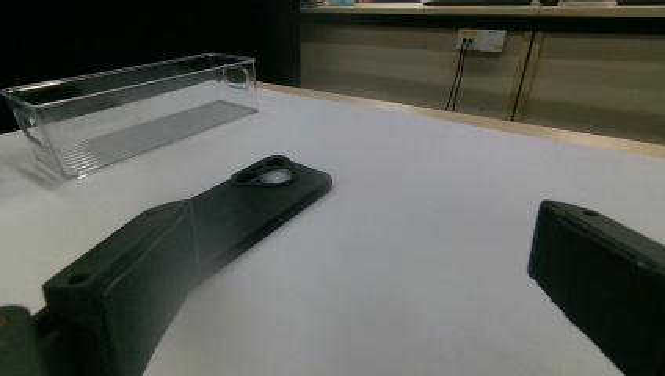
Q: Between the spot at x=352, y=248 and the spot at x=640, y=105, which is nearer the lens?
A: the spot at x=352, y=248
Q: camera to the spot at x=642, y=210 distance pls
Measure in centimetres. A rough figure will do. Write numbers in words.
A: twenty-five centimetres
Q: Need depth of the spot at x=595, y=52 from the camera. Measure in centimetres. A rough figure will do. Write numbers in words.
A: one hundred eighteen centimetres
